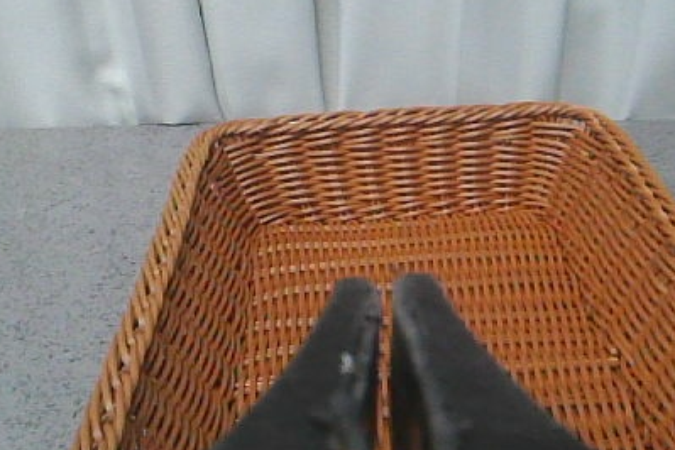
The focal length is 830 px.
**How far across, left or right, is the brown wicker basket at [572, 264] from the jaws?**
4 in to the right

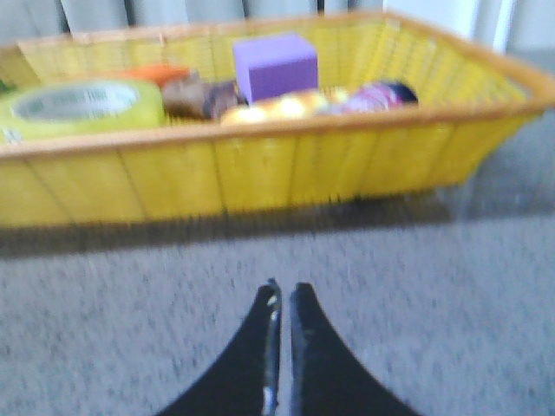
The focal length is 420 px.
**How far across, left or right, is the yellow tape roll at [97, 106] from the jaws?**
6 in to the left

